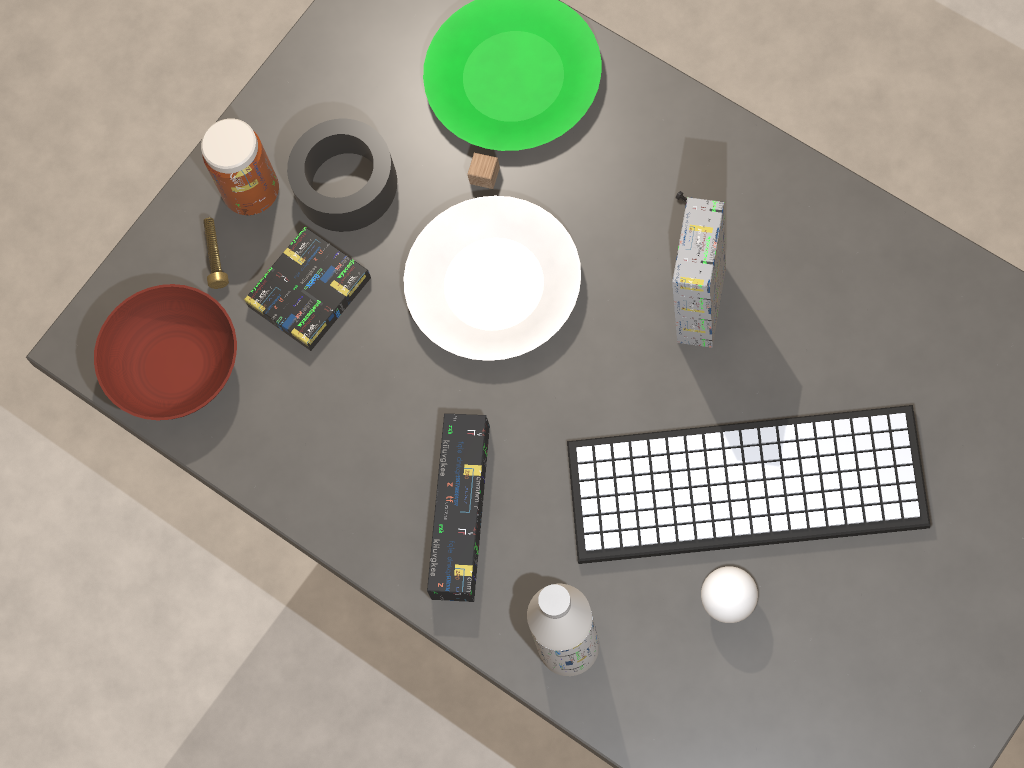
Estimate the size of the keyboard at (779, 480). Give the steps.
Actual span ≈ 35.7 cm
Endpoints: (572, 502), (921, 466)
Span in pixels = √((921 - 572)² + (502 - 466)²) = 351 px
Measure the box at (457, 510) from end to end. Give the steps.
Actual span ≈ 19.5 cm
Endpoints: (450, 600), (466, 414)
Span in pixels = √((466 - 450)² + (600 - 414)²) = 187 px
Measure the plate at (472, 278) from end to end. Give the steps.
Actual span ≈ 18.9 cm
Endpoints: (404, 278), (580, 278)
Span in pixels = 580 - 404 = 176 px
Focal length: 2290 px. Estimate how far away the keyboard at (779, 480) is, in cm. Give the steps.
Distance = focal length · actual span / span in pixels = 2290 · 35.7 / 351 = 232.9 cm
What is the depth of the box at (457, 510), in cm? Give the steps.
Distance = focal length · actual span / span in pixels = 2290 · 19.5 / 187 = 238.8 cm
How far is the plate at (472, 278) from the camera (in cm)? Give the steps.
Distance = focal length · actual span / span in pixels = 2290 · 18.9 / 176 = 245.9 cm
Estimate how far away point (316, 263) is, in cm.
246.1
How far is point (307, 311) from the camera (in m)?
2.442
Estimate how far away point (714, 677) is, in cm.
228.7
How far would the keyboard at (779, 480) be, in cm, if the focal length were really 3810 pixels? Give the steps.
Distance = focal length · actual span / span in pixels = 3810 · 35.7 / 351 = 387.5 cm
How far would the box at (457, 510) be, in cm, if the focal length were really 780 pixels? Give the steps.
Distance = focal length · actual span / span in pixels = 780 · 19.5 / 187 = 81.3 cm
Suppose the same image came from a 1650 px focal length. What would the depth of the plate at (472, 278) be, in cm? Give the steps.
Distance = focal length · actual span / span in pixels = 1650 · 18.9 / 176 = 177.2 cm
